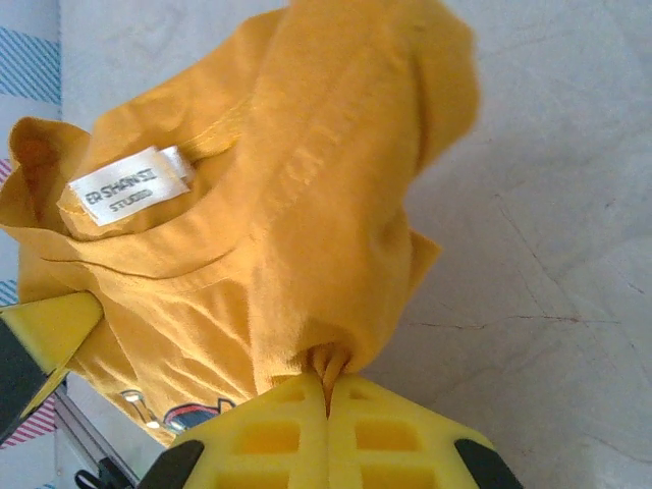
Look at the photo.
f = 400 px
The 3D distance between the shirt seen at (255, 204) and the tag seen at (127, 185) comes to 48mm.
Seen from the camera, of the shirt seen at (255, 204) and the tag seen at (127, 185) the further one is the tag.
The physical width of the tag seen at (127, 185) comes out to 17mm.
